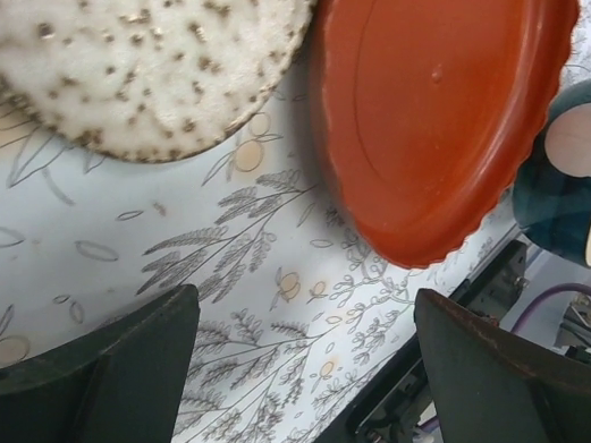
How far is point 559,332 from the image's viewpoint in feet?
1.796

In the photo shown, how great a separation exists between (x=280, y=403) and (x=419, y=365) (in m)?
0.117

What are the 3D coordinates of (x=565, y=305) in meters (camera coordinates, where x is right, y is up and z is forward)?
(0.325, -0.101, 0.517)

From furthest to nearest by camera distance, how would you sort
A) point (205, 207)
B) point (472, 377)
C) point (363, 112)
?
1. point (363, 112)
2. point (205, 207)
3. point (472, 377)

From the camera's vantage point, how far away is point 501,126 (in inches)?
9.56

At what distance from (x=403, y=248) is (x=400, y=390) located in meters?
0.125

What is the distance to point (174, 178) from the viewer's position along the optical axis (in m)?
0.135

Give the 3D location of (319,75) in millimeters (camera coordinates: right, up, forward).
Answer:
(7, 44, 135)

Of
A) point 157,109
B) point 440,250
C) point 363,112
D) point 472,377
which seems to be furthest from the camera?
point 440,250

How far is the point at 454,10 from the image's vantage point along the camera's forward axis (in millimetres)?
189

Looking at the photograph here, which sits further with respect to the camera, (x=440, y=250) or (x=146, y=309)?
(x=440, y=250)

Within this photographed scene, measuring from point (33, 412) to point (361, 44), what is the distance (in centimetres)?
14.7

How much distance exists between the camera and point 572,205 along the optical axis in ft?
0.757

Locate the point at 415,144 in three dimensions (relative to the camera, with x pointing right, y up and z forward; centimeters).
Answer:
(5.5, 3.5, 20.3)

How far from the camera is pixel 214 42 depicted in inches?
4.80

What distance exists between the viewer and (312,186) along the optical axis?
0.173 meters

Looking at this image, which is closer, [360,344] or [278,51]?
[278,51]

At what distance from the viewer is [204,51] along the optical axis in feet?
0.398

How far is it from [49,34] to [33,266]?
5.8cm

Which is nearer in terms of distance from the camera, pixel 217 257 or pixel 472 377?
pixel 472 377

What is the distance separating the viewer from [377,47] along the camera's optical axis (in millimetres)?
167

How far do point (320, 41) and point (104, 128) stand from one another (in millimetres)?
65

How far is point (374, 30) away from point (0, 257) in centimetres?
13.9
